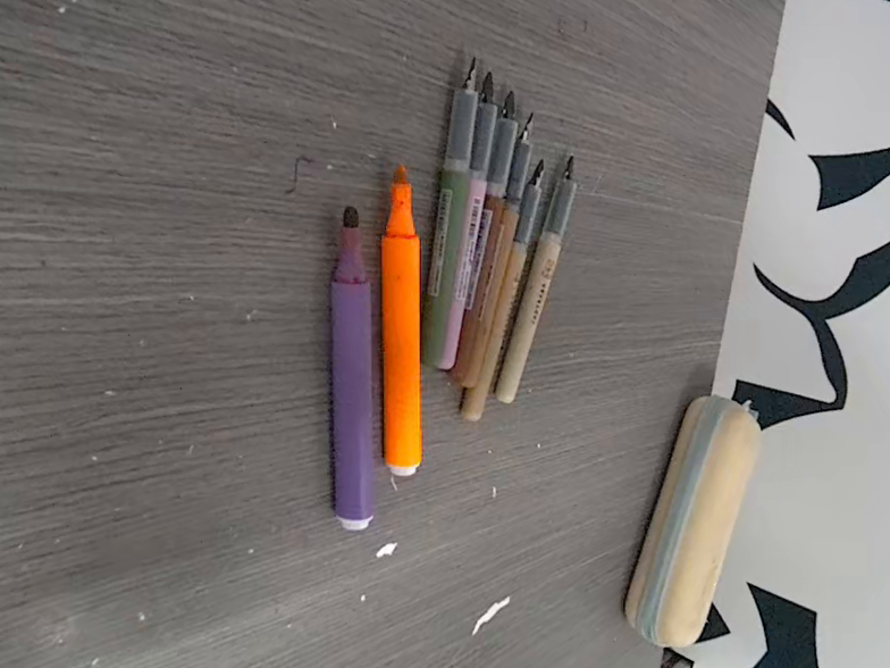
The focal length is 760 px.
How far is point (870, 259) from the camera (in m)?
0.612
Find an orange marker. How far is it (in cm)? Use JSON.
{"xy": [399, 245], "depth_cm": 30.5}
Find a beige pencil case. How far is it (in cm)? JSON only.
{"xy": [716, 444], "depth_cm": 56.3}
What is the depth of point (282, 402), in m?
0.290
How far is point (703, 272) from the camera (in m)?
0.569
